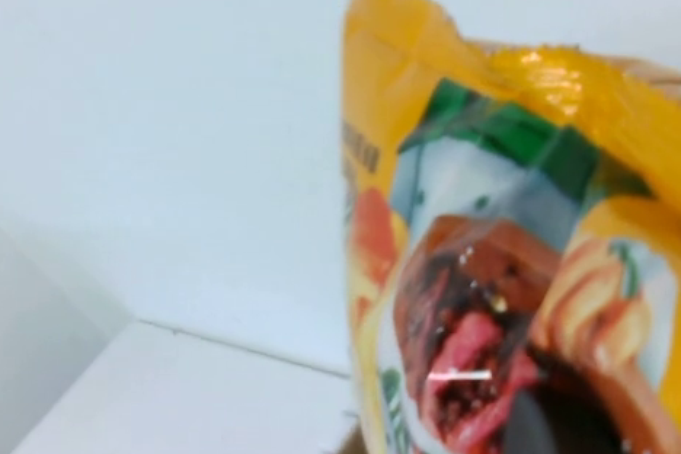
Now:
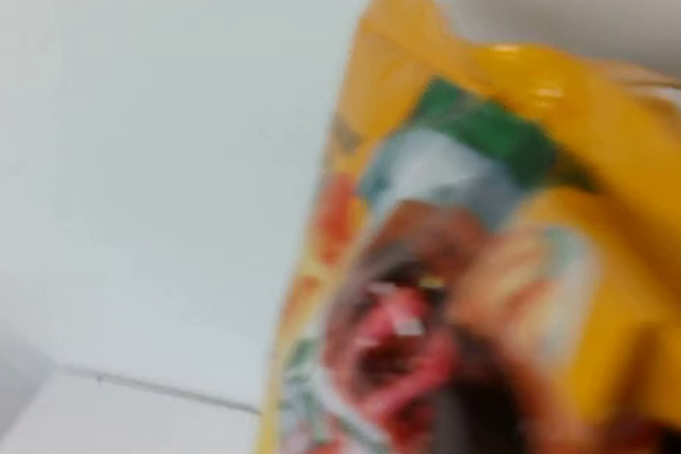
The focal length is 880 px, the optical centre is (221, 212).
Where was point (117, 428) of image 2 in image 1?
[193, 380]
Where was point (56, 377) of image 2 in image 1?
[134, 334]
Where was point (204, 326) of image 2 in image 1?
[296, 301]
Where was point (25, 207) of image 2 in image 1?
[168, 192]
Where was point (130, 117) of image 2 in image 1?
[284, 142]
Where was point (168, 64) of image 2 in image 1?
[327, 114]
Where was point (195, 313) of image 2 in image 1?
[291, 290]
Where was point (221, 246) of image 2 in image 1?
[330, 241]
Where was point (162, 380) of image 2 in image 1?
[240, 343]
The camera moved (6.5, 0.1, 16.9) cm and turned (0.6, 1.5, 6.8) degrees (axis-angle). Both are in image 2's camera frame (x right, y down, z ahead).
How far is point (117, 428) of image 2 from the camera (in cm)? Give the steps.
In image 1: (193, 380)
Lens distortion: small
Without the rotation = (193, 380) rotated by (-0.6, -1.5, -6.8) degrees = (191, 393)
Parallax in x = 191 − 117 = 74 px
Pixels from centre = 191 − 221 = -30 px
Depth = (focal length × move right − pixels from centre × move ahead) / parallax = (880 × 6.5 − (-30) × 16.9) / 74 = (5720 − (-507)) / 74 = 6227 / 74 = 84.1 cm
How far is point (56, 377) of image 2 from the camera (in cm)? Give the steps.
In image 1: (134, 334)
Lens distortion: small
Without the rotation = (134, 334) rotated by (-0.6, -1.5, -6.8) degrees = (126, 355)
Parallax in x = 126 − 56 = 70 px
Pixels from centre = 126 − 221 = -95 px
Depth = (focal length × move right − pixels from centre × move ahead) / parallax = (880 × 6.5 − (-95) × 16.9) / 70 = (5720 − (-1605.5)) / 70 = 7325.5 / 70 = 104.7 cm
